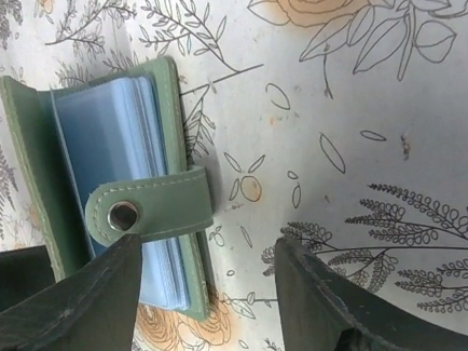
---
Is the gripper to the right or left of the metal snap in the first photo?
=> right
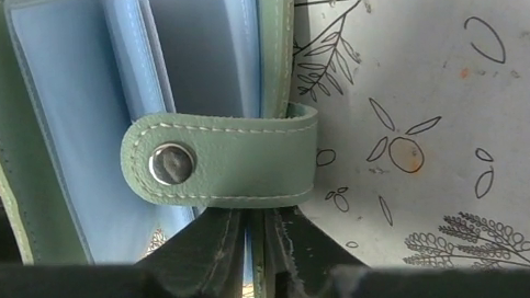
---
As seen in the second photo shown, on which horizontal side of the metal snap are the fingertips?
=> right
